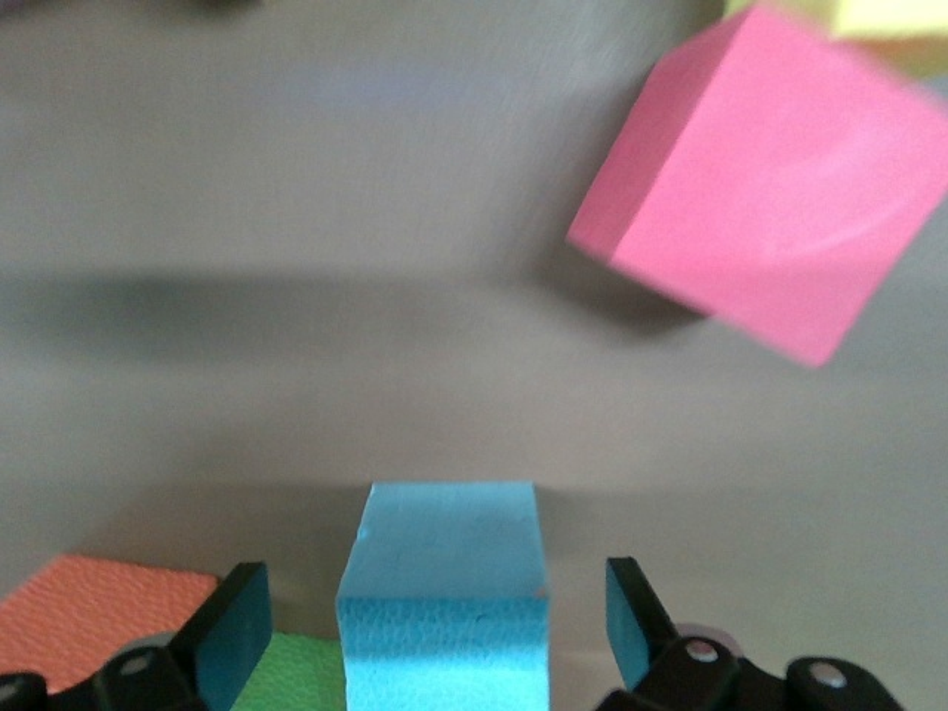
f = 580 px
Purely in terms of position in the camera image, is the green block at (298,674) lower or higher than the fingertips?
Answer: lower
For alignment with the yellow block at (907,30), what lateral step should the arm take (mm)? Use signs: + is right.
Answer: 98
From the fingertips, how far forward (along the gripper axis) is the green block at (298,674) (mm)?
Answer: 32
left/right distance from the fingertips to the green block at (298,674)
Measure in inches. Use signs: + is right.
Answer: -2.1
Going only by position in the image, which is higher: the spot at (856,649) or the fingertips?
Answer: the fingertips
